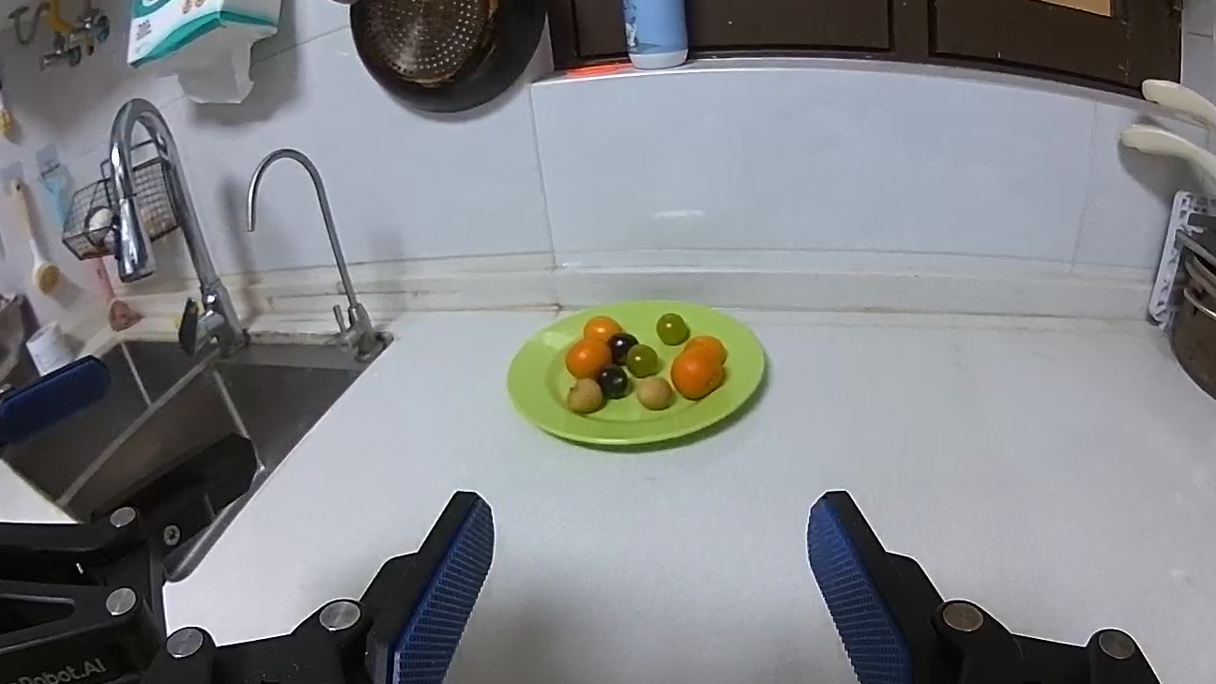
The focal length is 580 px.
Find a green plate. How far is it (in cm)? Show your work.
Location: (539, 381)
Endpoints: (508, 382), (764, 364)
Span in the image = sqrt((764 - 508)**2 + (382 - 364)**2) = 257 px
Actual span ~ 21.5 cm
Depth = focal length * actual span / span in the image = 580 * 21.5 / 257 = 48.5 cm
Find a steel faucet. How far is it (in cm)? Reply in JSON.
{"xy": [357, 335], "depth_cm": 58.6}
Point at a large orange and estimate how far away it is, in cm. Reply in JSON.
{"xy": [696, 372], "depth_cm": 44.7}
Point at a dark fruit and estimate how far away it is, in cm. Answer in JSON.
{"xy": [613, 381], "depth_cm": 46.8}
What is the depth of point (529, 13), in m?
0.47
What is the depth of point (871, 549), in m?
0.10
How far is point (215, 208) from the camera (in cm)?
66.4
